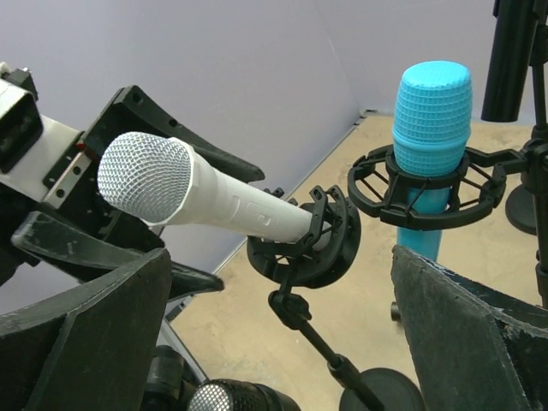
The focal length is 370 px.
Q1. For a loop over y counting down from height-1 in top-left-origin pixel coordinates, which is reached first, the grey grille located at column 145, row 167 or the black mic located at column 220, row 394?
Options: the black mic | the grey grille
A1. the black mic

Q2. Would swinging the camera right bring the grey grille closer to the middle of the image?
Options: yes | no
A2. no

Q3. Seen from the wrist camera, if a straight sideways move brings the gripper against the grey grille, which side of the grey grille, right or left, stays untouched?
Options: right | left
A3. left

